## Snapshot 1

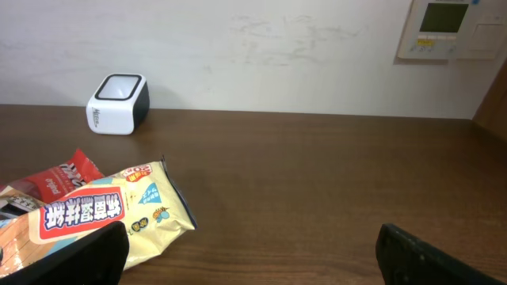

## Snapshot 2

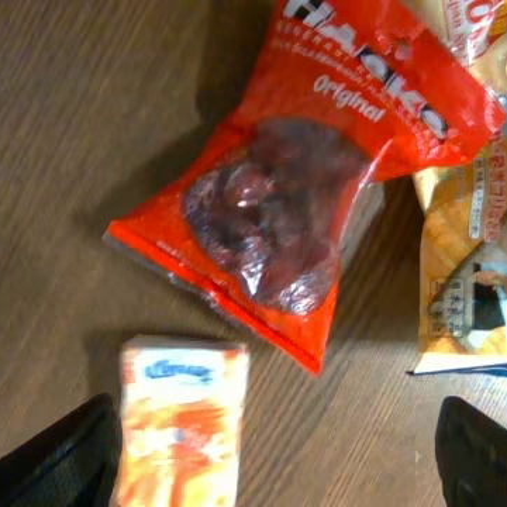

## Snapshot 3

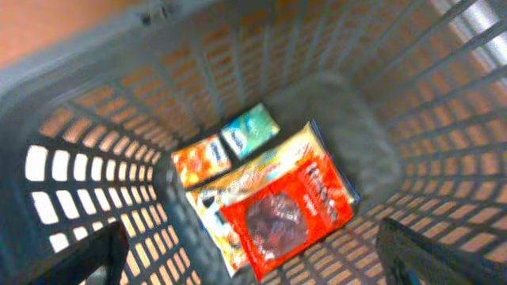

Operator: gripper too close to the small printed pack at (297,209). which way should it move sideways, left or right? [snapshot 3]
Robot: left
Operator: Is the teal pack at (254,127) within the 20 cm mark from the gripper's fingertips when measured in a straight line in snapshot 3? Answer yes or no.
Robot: No
